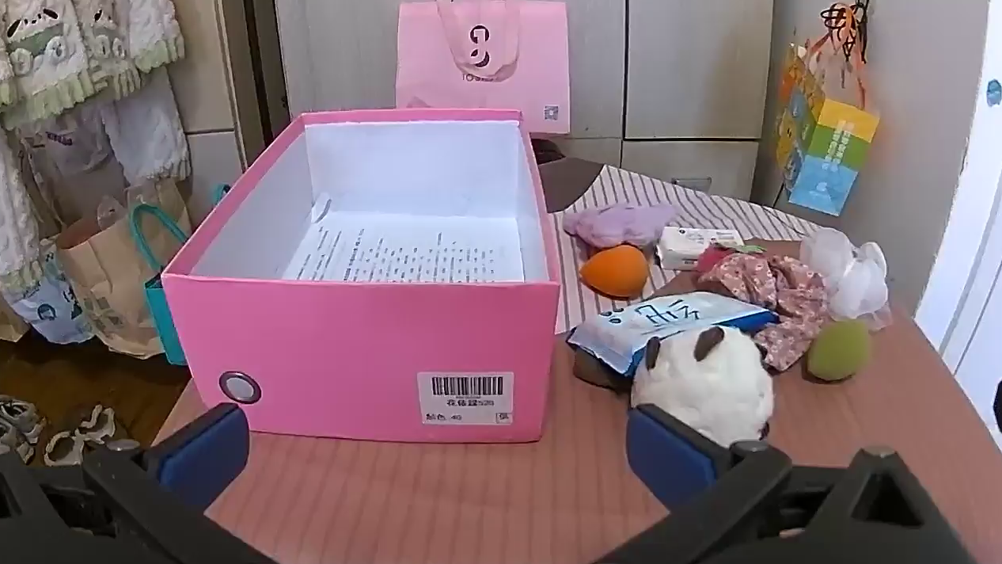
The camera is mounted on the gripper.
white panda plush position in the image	(703,385)
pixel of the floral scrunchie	(782,290)
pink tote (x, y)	(481,56)
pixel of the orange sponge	(616,270)
